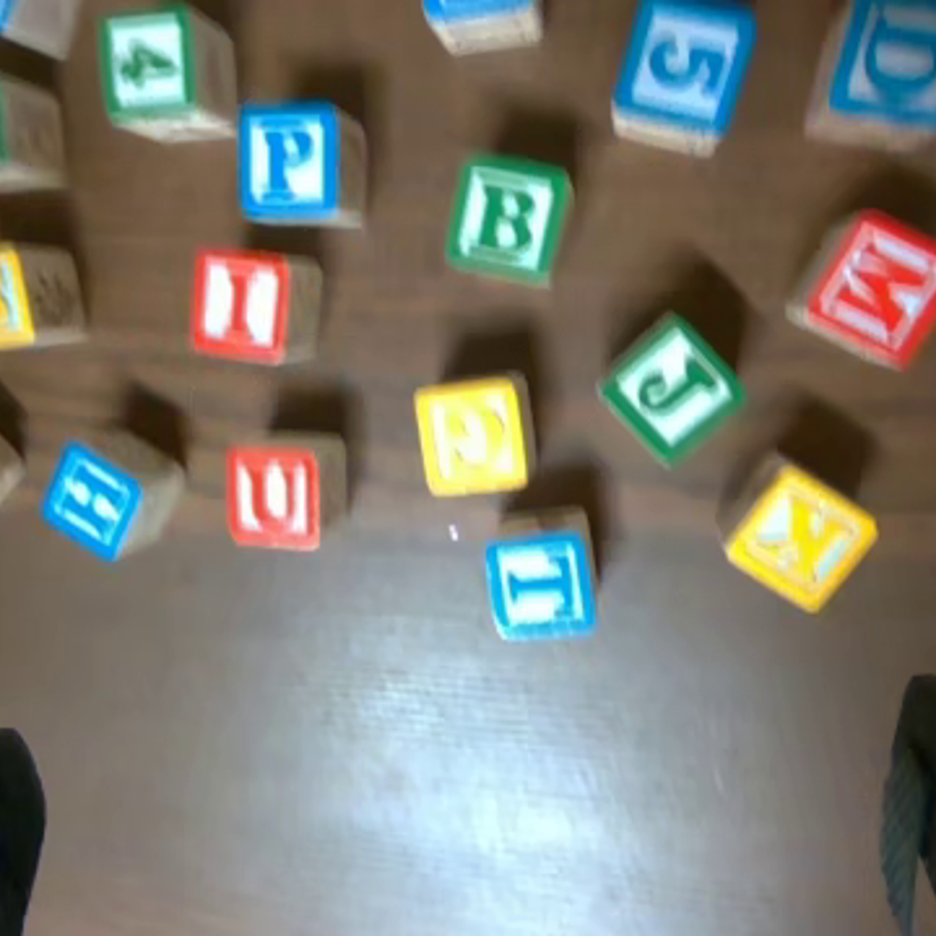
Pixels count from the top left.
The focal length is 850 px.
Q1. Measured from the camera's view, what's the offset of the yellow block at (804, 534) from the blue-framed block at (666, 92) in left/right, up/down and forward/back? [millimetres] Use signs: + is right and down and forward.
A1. [42, 118, 12]

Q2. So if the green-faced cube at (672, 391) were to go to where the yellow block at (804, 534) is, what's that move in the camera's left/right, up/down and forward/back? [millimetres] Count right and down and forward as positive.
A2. [37, 40, -1]

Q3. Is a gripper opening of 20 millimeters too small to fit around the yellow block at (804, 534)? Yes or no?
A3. yes

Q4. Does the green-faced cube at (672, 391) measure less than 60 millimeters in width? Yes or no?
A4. yes

